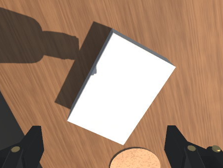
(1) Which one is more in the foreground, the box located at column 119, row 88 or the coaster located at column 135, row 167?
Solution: the box
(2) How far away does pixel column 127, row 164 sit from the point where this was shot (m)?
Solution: 0.370 m
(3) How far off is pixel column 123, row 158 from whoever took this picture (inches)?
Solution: 14.4 in
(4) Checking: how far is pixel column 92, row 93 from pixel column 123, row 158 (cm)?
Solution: 16.1 cm
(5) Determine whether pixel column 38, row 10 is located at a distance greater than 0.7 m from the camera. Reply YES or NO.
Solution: NO
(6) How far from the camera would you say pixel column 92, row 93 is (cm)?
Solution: 27.0 cm
